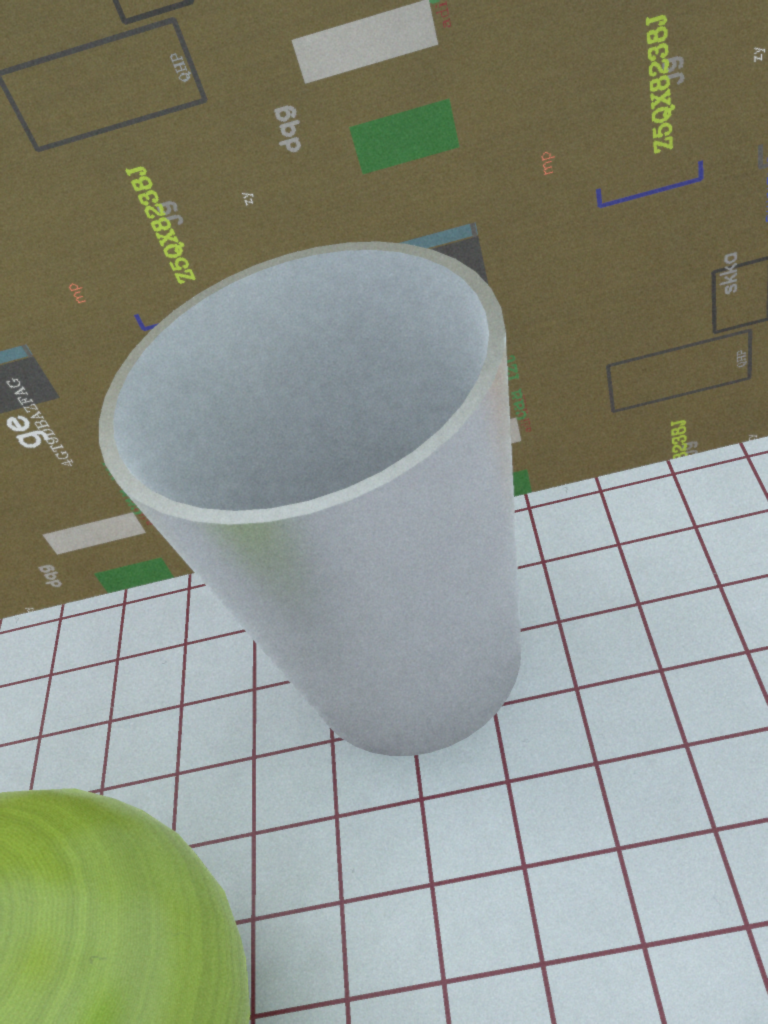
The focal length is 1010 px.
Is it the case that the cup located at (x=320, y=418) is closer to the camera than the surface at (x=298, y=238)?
yes
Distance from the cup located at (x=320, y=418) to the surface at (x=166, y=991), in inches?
5.1 in
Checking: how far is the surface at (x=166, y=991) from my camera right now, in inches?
6.5 in
